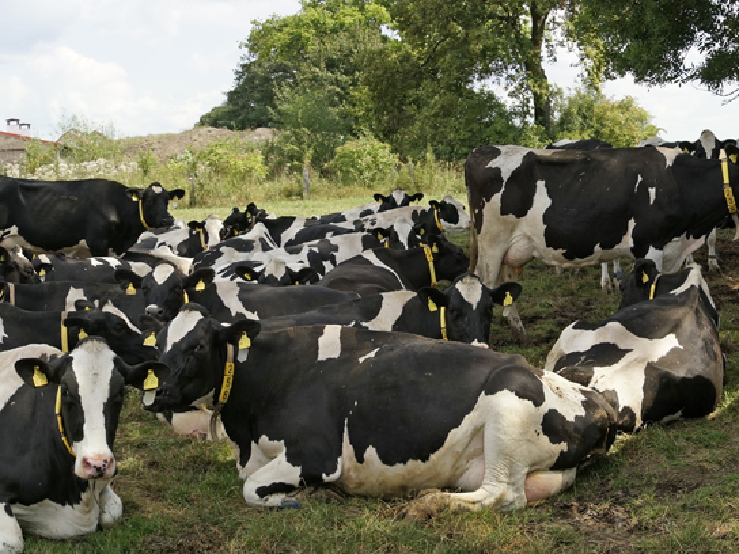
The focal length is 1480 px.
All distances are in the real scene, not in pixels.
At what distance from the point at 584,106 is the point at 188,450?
38353 millimetres

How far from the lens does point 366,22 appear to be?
2519 inches

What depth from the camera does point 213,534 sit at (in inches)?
246

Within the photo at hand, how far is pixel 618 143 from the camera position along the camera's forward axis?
154 feet

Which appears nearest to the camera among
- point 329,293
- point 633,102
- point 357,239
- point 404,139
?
point 329,293

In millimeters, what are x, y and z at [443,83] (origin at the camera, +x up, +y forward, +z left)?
(4903, 37942, -1821)

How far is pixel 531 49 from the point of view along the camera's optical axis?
38235 mm

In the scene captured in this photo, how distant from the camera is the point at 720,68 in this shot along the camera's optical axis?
48.4 feet

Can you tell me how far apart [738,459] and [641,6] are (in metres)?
7.92

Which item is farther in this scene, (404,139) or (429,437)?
(404,139)

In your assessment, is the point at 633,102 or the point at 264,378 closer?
the point at 264,378

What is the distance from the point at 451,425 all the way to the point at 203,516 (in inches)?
45.8

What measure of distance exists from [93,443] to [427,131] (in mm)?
34624

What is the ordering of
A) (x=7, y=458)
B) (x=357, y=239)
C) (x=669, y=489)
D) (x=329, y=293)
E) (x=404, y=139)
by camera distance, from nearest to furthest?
1. (x=7, y=458)
2. (x=669, y=489)
3. (x=329, y=293)
4. (x=357, y=239)
5. (x=404, y=139)

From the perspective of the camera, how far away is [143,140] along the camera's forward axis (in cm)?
5016

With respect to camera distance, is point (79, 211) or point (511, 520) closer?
point (511, 520)

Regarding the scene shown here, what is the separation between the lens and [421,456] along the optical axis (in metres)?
6.53

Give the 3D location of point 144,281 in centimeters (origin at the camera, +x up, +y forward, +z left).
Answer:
(-4, 1089, 167)

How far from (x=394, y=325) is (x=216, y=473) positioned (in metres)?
2.03

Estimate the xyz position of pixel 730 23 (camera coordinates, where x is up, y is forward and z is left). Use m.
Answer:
(2.40, 14.50, -3.38)

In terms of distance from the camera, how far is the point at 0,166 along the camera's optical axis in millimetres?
48270

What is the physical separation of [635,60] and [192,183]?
20.9m

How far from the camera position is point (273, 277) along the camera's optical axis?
11.5 meters
